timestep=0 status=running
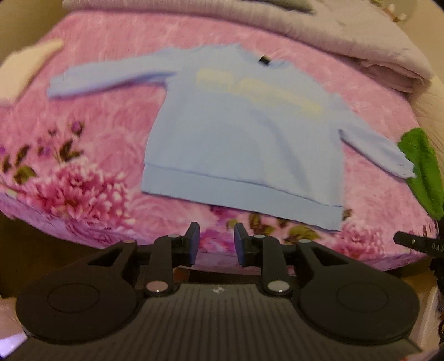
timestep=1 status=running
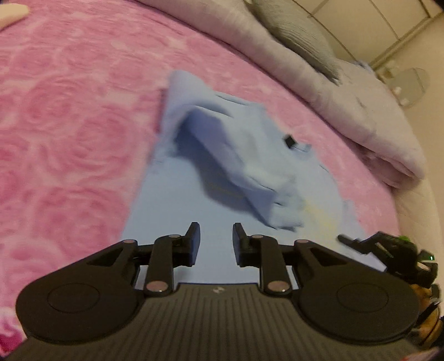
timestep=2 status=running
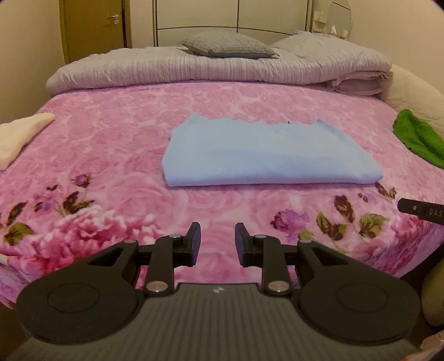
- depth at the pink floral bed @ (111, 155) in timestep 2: 40.8 centimeters
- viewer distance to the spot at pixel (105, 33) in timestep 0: 52.8 centimeters
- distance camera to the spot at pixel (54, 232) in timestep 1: 16.2 centimeters
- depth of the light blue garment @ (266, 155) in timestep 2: 36.9 centimeters
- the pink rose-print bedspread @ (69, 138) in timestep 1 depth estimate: 21.0 centimeters
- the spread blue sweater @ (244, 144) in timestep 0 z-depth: 41.7 centimeters
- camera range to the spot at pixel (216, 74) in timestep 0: 49.3 centimeters
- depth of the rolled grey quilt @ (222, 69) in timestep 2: 78.7 centimeters
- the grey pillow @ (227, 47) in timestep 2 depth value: 80.1 centimeters
